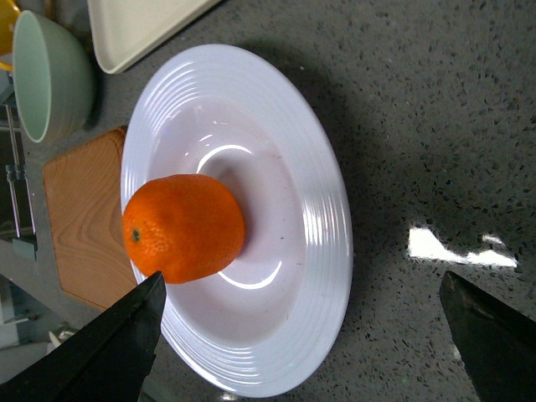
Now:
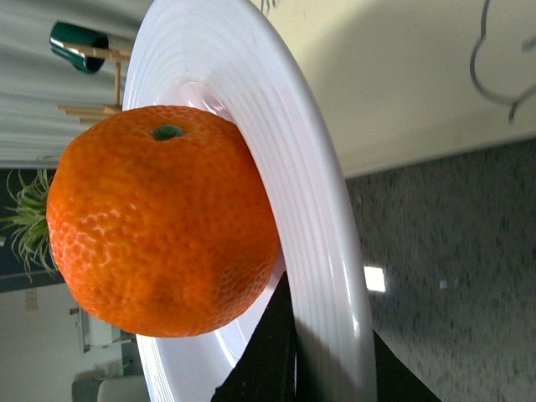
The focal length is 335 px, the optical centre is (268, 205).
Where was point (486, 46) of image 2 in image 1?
out of view
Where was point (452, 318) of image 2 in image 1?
hidden
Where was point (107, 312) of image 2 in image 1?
moved
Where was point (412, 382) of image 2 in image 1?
on the gripper
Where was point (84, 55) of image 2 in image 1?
out of view
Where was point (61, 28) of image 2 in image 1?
out of view
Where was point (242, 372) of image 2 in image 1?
on the gripper
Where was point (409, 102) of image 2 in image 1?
out of view
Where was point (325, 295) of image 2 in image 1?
on the gripper
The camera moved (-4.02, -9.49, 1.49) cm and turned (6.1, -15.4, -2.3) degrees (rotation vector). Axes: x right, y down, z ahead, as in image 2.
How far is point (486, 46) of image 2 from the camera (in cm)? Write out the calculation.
Same point in image 1: out of view, so can't triangulate
Estimated depth: about 16.4 cm
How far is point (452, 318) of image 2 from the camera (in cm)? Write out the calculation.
Same point in image 1: hidden, so can't triangulate
Estimated depth: about 18.8 cm
